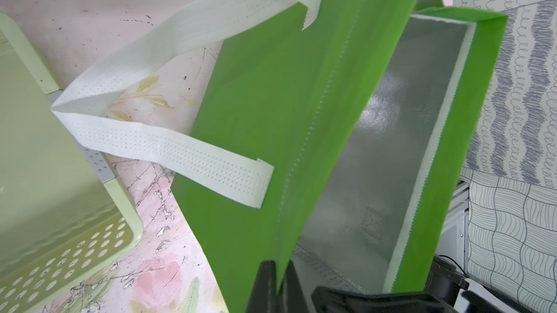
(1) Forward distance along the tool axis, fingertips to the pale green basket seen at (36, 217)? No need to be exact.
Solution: about 14 cm
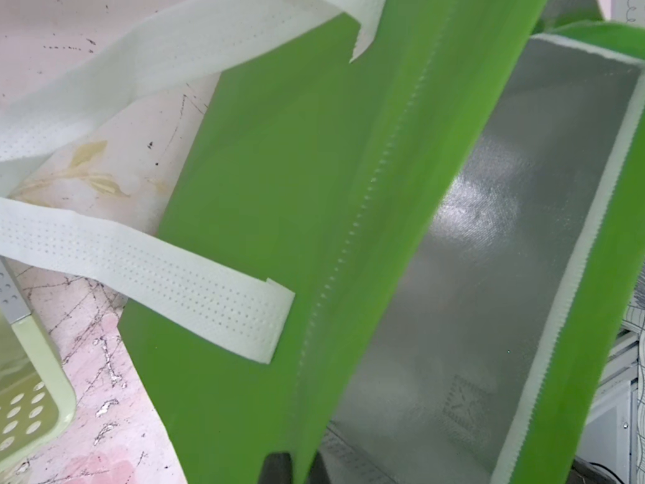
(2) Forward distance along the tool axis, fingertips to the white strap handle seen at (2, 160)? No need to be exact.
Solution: about 8 cm
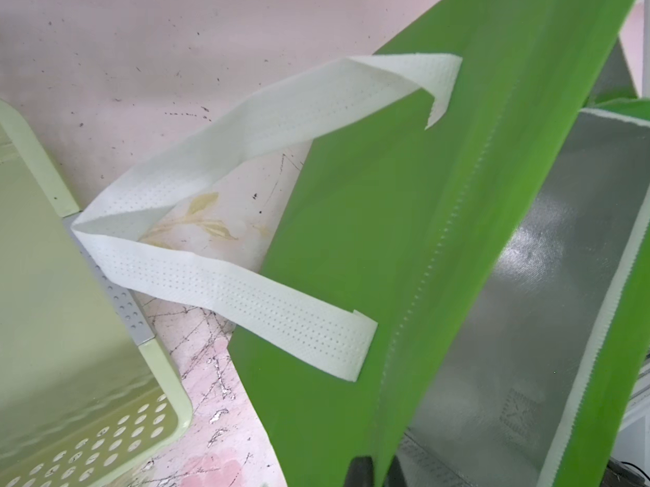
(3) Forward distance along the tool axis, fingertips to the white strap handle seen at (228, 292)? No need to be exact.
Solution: about 6 cm
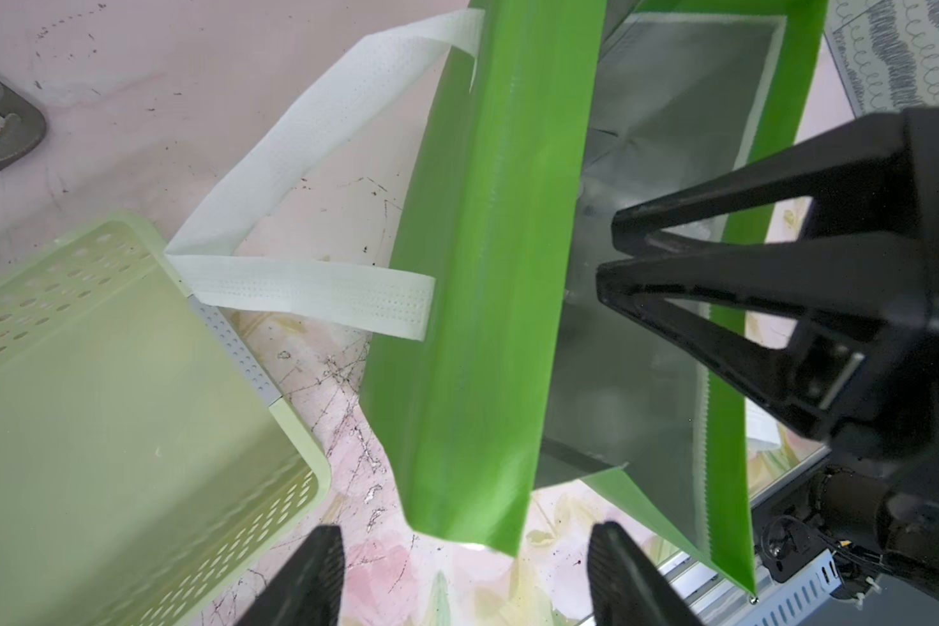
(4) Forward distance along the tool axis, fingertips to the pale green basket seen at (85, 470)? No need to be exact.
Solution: about 17 cm
